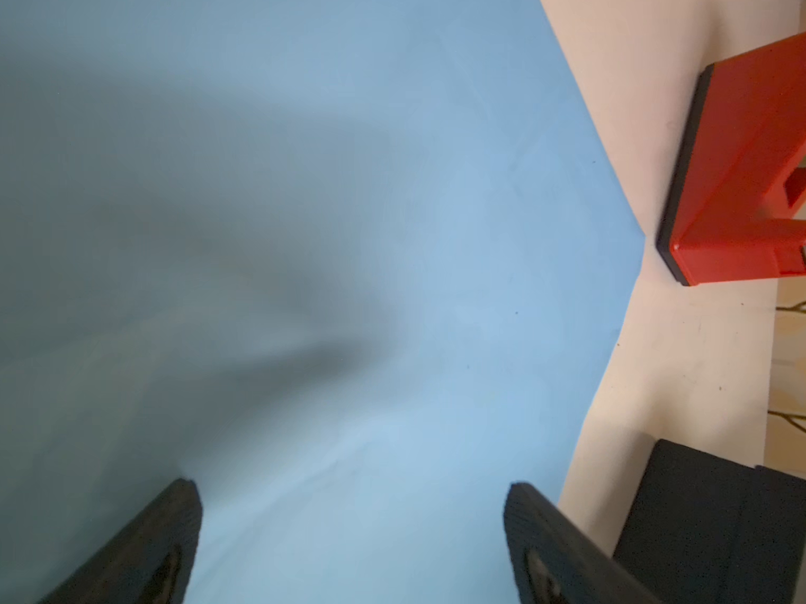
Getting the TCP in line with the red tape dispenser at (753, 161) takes 0.258 metres to the right and 0.062 metres up.
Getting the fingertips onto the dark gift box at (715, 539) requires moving 0.234 metres to the right, 0.141 metres down and 0.074 metres forward.
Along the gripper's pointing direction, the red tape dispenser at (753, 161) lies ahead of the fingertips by 0.175 metres.
